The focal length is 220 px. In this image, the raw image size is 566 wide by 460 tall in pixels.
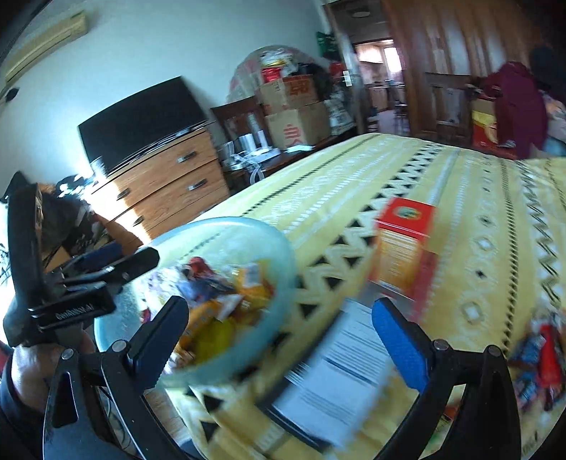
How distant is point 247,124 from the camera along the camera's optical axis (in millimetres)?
1662

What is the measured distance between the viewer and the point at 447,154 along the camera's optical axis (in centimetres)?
75.8

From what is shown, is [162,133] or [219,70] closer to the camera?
[162,133]

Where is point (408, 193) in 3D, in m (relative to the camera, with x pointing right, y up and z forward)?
(0.378, 0.113, 0.579)

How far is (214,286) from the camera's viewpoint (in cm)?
30.8

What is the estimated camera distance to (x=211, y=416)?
21.1cm

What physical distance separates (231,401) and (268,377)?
0.065 metres

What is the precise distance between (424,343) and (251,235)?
0.362 metres

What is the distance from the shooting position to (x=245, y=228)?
41.4 centimetres

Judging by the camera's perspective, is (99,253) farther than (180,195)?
No

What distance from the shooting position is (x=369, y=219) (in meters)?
0.519

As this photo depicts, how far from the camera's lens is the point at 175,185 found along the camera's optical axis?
1.130m

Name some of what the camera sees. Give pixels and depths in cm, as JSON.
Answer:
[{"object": "white box", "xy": [336, 384], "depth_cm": 13.8}]

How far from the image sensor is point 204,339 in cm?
24.3

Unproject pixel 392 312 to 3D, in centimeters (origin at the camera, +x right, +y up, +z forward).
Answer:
(5.0, -3.7, 8.6)

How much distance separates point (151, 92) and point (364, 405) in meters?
1.802

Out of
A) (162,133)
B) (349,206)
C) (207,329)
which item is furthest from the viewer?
(162,133)

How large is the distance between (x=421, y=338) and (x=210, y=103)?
185.0 centimetres
